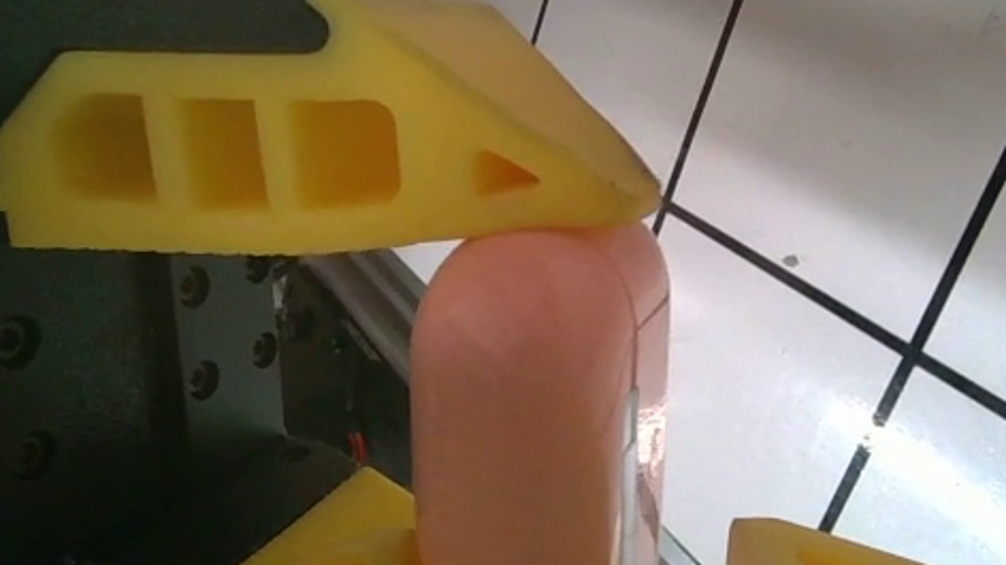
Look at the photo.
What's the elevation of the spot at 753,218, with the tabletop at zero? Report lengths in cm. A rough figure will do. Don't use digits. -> Zero centimetres.
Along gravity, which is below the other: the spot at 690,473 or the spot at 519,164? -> The spot at 690,473.
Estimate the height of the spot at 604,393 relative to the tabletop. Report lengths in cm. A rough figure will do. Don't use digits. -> Sixteen centimetres.
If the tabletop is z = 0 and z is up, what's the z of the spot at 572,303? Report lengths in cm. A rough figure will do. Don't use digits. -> Sixteen centimetres.
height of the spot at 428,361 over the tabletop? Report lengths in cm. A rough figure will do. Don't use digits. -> Seventeen centimetres.
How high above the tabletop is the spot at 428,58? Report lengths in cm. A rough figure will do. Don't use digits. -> Seventeen centimetres.
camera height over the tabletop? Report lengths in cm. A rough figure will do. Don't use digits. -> Twenty-one centimetres.
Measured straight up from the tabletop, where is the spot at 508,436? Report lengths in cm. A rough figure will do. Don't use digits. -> Seventeen centimetres.
